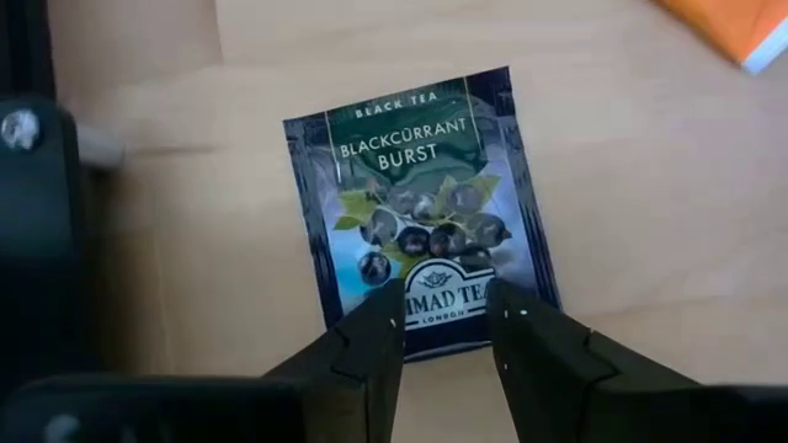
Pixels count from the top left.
To keep a tool well away from the black frame rail at (36, 185), on which side of the black tea sachet at (419, 196) should it wait, left or right in the image?
right
Scanning the image like a line of Arabic text, which would you come to first, the black tea sachet at (419, 196) or the black frame rail at (36, 185)?
the black tea sachet
